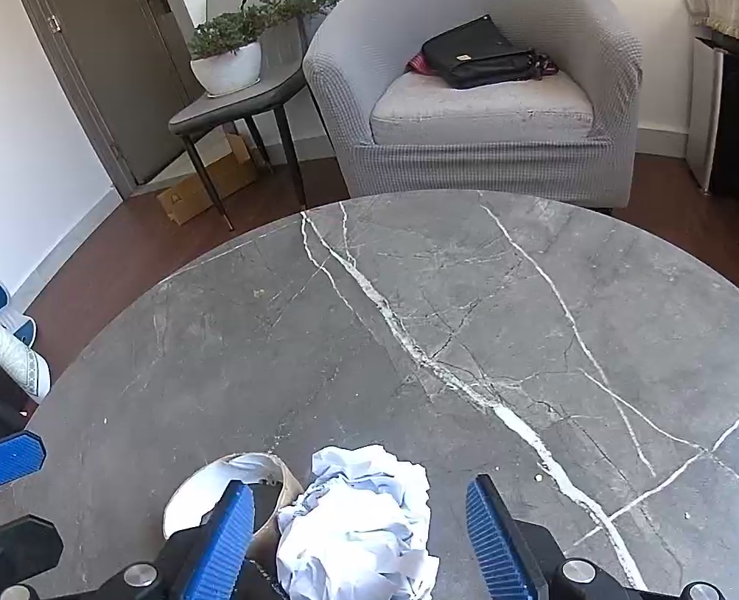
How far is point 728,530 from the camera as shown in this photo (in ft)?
0.362

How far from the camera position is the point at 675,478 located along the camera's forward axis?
0.437ft

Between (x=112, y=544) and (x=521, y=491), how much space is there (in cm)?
18.4

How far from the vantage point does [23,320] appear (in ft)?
4.728

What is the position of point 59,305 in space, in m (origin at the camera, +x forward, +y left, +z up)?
(1.509, 1.237, 0.024)

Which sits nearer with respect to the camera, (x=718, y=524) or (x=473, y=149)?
(x=718, y=524)

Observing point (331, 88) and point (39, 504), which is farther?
point (331, 88)

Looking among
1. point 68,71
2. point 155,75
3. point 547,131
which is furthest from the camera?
point 155,75

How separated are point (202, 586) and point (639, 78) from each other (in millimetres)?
959

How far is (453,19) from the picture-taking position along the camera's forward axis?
1.124 meters

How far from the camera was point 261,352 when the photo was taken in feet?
0.770

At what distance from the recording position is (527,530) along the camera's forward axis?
0.081 metres

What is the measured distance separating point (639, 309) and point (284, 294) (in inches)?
7.78

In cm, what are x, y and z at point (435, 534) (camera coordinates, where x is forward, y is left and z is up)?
(14.4, -2.4, -8.2)

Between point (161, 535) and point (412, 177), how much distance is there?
93.4 cm

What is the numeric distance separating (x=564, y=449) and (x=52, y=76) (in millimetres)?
2484

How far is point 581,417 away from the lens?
16.5 centimetres

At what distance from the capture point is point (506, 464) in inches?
6.22

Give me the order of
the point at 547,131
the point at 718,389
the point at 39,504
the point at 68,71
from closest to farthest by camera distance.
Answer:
the point at 718,389 → the point at 39,504 → the point at 547,131 → the point at 68,71

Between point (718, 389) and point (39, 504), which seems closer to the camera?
point (718, 389)

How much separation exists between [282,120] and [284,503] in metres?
1.214

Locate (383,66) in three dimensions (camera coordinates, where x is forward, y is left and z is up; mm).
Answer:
(1035, -38, 594)

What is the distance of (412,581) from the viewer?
111mm
